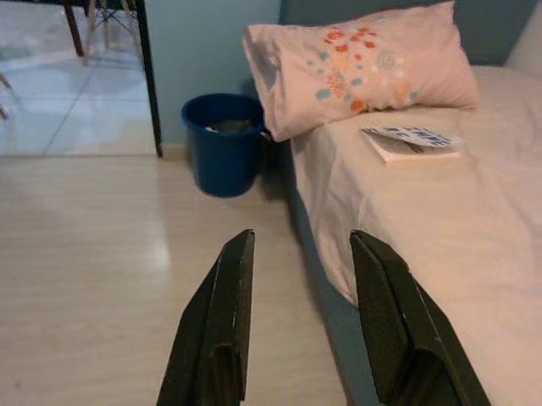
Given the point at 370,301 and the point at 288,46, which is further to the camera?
the point at 288,46

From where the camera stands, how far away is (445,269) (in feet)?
1.57

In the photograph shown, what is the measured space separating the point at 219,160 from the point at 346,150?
19.66 inches

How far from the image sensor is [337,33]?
2.936 feet

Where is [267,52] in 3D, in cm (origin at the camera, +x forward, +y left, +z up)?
(88.9, 1.5, 38.4)

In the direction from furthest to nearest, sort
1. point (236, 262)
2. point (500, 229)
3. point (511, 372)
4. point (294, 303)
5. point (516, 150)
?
point (294, 303)
point (516, 150)
point (500, 229)
point (511, 372)
point (236, 262)

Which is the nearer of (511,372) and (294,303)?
(511,372)

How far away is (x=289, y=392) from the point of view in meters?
0.79

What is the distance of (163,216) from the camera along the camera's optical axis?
45.29 inches

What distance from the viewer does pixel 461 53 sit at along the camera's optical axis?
92.1 centimetres

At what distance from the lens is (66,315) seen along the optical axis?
85.8 centimetres

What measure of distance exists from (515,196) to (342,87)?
0.43 metres

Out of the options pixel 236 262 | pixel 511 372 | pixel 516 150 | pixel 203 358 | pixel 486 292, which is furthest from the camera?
pixel 516 150

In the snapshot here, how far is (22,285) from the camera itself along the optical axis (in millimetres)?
897

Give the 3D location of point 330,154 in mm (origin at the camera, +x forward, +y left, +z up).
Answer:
(759, -128, 100)

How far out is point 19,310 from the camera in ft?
2.80

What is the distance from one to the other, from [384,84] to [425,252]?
0.50 m

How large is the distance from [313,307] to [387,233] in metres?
0.45

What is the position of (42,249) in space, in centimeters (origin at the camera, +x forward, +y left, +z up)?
(98.1, 66.3, -14.2)

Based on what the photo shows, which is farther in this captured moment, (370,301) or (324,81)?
(324,81)

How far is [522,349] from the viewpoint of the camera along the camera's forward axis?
15.08 inches

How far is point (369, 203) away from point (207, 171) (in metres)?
0.68

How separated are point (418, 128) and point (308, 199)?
0.32 meters
